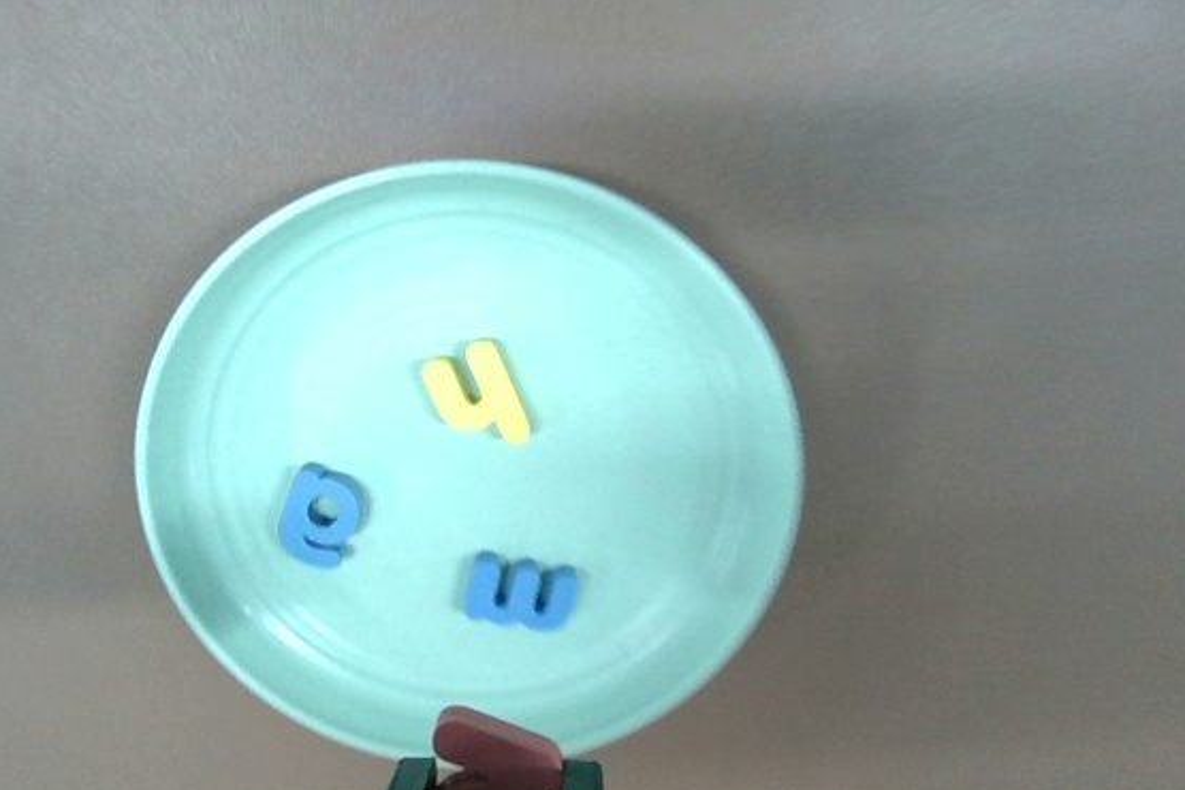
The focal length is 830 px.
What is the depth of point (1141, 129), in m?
0.24
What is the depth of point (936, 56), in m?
0.23
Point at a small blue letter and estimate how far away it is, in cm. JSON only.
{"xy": [321, 515], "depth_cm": 27.4}
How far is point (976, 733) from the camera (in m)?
0.34
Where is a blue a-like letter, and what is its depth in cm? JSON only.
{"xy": [534, 596], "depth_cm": 28.5}
